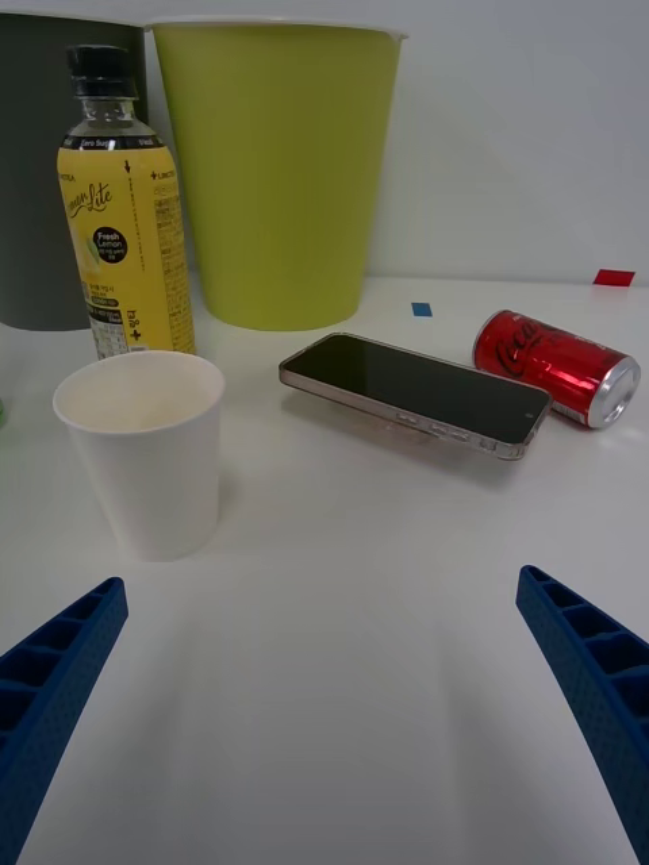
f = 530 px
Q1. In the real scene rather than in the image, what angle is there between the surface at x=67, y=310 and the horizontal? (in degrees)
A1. 81°

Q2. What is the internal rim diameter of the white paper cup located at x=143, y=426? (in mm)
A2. 65 mm

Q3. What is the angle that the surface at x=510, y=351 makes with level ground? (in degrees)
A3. 63°

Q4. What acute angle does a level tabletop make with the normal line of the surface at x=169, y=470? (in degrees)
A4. 9°

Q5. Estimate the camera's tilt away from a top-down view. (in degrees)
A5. 56°

